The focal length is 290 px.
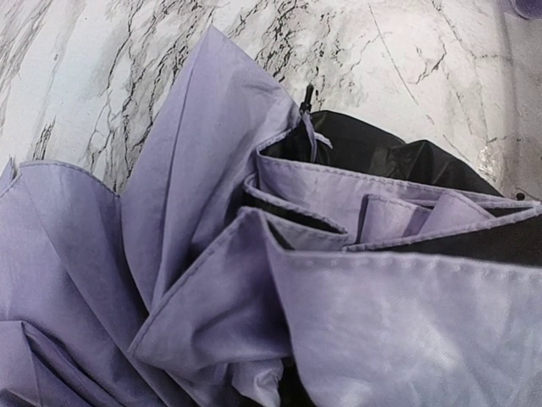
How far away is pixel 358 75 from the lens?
10.3 cm

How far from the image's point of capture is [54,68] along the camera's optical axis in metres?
0.138

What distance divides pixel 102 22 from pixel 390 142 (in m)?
0.184

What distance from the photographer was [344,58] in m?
0.105

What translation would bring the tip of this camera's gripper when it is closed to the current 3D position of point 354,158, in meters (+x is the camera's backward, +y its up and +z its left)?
(-0.005, 0.071, -0.027)

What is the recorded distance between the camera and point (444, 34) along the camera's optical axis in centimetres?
9.8

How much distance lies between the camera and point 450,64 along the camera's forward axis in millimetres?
97

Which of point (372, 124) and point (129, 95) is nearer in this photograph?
point (372, 124)

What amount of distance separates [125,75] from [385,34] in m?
0.128

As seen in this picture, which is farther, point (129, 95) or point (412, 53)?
point (129, 95)

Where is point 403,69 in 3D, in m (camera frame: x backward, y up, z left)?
(-0.100, 0.057, -0.052)

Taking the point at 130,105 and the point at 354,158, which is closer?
the point at 354,158

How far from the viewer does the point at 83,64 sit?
5.17 inches

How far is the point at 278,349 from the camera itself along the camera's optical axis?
0.067m

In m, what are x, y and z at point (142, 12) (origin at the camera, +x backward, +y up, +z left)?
(-0.127, 0.114, 0.078)

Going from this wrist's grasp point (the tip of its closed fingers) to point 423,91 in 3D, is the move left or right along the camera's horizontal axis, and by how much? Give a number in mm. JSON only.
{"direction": "right", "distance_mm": 58}

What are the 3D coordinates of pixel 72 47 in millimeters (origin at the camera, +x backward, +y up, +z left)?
(-136, 108, 136)

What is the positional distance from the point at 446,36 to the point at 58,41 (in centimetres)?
24.3

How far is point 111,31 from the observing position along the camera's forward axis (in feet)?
0.426

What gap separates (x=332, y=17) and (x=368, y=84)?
3.9cm

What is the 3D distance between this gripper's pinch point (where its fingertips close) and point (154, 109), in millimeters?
116

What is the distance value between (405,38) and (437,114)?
0.038 meters

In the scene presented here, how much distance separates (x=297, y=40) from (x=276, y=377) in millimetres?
126

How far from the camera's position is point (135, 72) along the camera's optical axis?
0.122 meters
